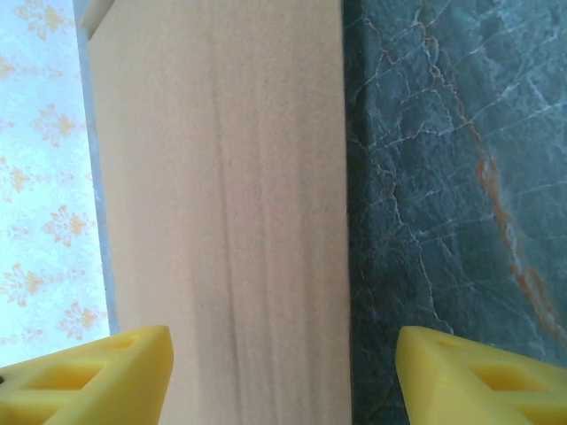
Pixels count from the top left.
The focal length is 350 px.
Horizontal and vertical move so the jaws point at the cardboard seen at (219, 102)? Left: 1.0 inches and up: 2.1 inches
Looking down the gripper's axis, how far ahead of the tips is the cardboard? 2.7 inches
